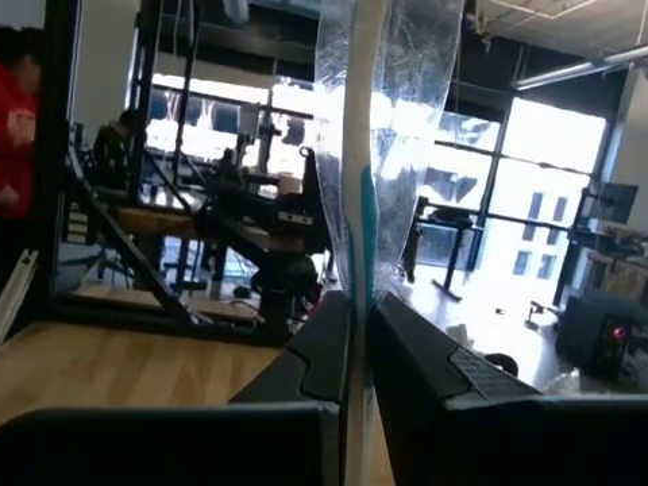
the wrapped toothbrush at (365, 161) depth (from camera) = 9 centimeters
distance from camera to pixel (404, 70) = 10 centimeters
closer to camera (pixel (61, 336) vs pixel (181, 216)) = pixel (61, 336)
pixel (585, 321)/pixel (546, 110) closer to camera = pixel (585, 321)
pixel (471, 22) z distance from camera = 440 centimeters
lens-to-pixel (466, 161) distance = 463 centimeters
